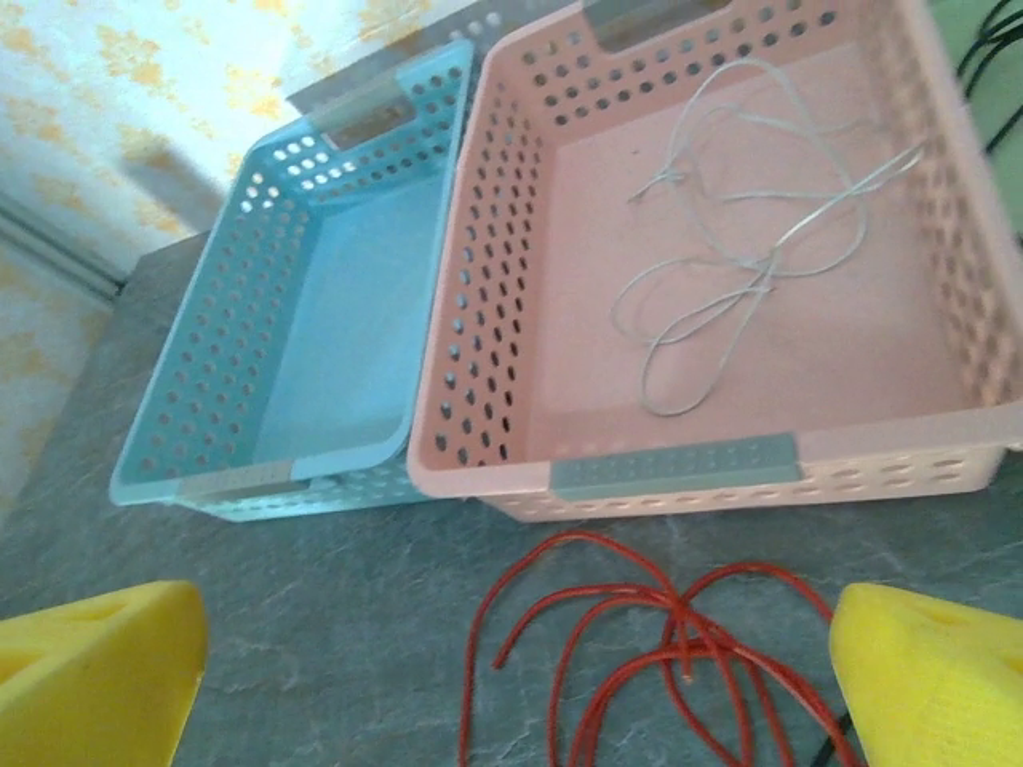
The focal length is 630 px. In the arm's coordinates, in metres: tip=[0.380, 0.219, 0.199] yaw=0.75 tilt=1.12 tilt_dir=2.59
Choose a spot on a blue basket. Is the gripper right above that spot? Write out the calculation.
Blue basket: pixel (275, 414)
Where the gripper would land: (761, 718)
Error right in the image ≈ -0.285 m
Error up in the image ≈ 0.201 m
Image right, in the arm's axes = (cos(yaw), sin(yaw)) = (cos(0.75), sin(0.75)) = (0.732, 0.682)
Image up, in the arm's axes = (-sin(yaw), cos(yaw)) = (-0.682, 0.732)
Move = error right × image right + error up × image up = -0.285 × (0.732, 0.682) + 0.201 × (-0.682, 0.732) = (-0.346, -0.047) m
Target = tip + move = (0.380, 0.219) + (-0.346, -0.047) = (0.034, 0.172) m
Length of the move = √((-0.346)² + (-0.047)²) = 0.349 m
Lined up (within 0.02 m)? 0.349 ≥ 0.02, so no
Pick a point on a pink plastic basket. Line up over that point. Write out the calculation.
Pink plastic basket: pixel (871, 384)
Where the gripper would land: (761, 718)
Error right in the image ≈ 0.070 m
Error up in the image ≈ 0.118 m
Image right, in the arm's axes = (cos(yaw), sin(yaw)) = (cos(0.75), sin(0.75)) = (0.732, 0.682)
Image up, in the arm's axes = (-sin(yaw), cos(yaw)) = (-0.682, 0.732)
Move = error right × image right + error up × image up = 0.070 × (0.732, 0.682) + 0.118 × (-0.682, 0.732) = (-0.029, 0.134) m
Target = tip + move = (0.380, 0.219) + (-0.029, 0.134) = (0.351, 0.353) m
Length of the move = √((-0.029)² + 0.134²) = 0.137 m
Lined up before moving (within 0.02 m)? 0.137 ≥ 0.02, so no
